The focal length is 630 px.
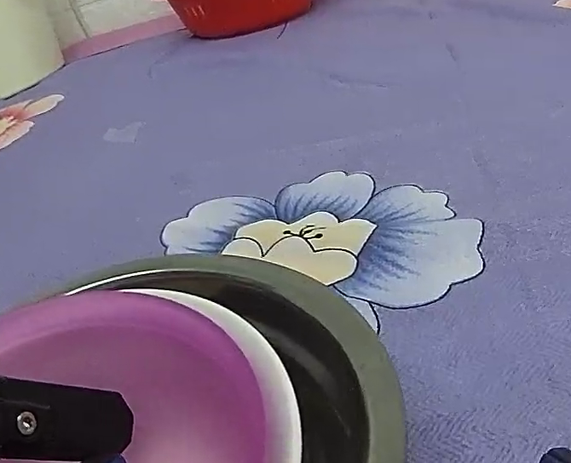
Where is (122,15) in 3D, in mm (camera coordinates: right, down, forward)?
(-214, -283, 778)

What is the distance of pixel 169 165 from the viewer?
364 mm

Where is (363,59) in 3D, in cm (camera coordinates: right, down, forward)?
(5.5, -12.6, 45.0)

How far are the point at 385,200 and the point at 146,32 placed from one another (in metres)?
0.57

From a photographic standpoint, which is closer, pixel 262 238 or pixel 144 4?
pixel 262 238

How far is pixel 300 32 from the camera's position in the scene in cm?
55.8

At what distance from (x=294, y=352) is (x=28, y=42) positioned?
0.66m

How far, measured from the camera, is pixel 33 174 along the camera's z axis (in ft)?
1.38

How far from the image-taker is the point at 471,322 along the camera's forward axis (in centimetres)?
19.4

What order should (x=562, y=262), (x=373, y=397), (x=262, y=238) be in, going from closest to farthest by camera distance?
(x=373, y=397) → (x=562, y=262) → (x=262, y=238)

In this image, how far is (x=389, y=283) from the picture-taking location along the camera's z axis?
0.22 metres

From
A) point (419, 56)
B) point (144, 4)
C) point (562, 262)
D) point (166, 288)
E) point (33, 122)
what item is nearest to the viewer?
point (166, 288)

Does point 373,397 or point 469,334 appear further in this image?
point 469,334

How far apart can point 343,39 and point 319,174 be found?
24.0 cm

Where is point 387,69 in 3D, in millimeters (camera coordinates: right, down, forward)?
(67, -110, 416)

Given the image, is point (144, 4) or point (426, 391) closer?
point (426, 391)

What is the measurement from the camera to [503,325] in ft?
0.62

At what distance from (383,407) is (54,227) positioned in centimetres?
26.3

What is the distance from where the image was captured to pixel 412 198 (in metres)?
0.27

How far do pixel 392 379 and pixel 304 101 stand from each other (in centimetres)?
29.5

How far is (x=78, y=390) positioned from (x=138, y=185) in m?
0.24

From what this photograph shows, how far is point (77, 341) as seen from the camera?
15.6 centimetres

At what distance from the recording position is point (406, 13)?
0.54 metres
